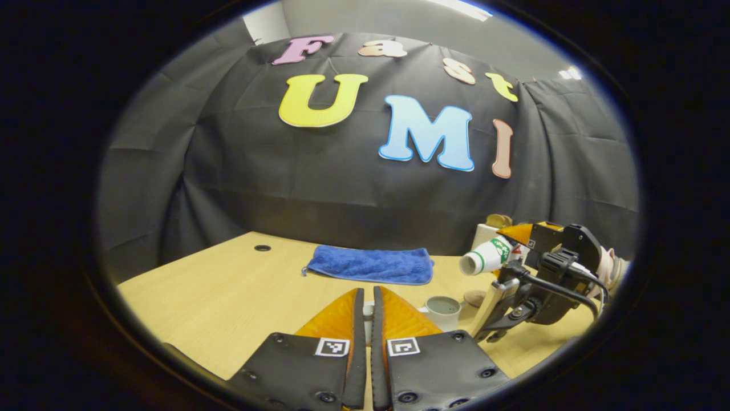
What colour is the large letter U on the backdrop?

The large letter U is yellow.

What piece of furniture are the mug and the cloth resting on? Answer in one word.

Table

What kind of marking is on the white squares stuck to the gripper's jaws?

Black-and-white square tag patterns

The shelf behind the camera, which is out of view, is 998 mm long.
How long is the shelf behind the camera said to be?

The shelf is said to be 998 mm long.

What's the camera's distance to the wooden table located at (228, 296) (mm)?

224 mm

